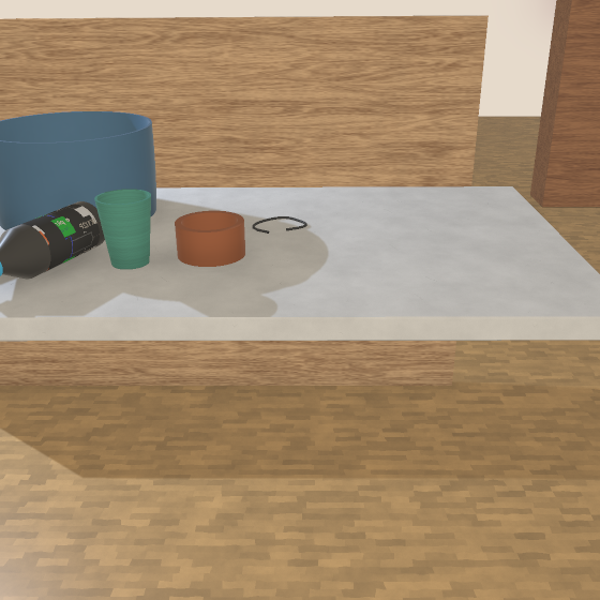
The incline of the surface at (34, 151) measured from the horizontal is 90°.
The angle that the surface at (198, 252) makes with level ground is 90°.
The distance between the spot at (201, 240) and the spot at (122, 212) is 10.5 cm.
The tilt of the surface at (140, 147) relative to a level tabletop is 90°.
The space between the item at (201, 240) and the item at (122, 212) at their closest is 3.2 cm.
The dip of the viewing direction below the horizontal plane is 25°.
